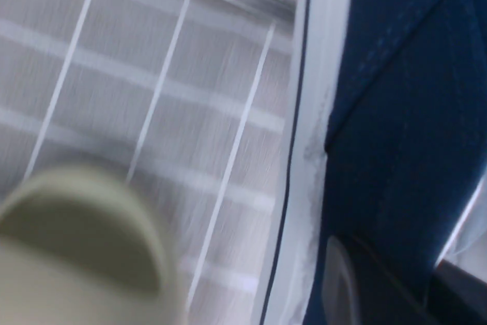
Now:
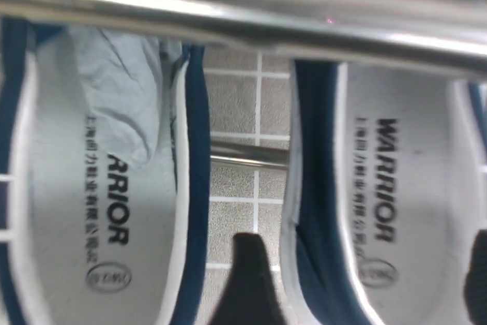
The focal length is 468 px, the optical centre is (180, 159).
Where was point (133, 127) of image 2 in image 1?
out of view
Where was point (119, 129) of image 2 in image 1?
out of view
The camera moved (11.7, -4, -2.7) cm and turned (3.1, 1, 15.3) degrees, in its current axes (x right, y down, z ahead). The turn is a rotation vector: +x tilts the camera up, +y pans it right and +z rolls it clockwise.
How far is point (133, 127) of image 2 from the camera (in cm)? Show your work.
Same point in image 1: out of view, so can't triangulate
Depth by eye ~ 18.1 cm
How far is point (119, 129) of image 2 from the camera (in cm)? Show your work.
Same point in image 1: out of view, so can't triangulate
Depth by eye ~ 18.0 cm
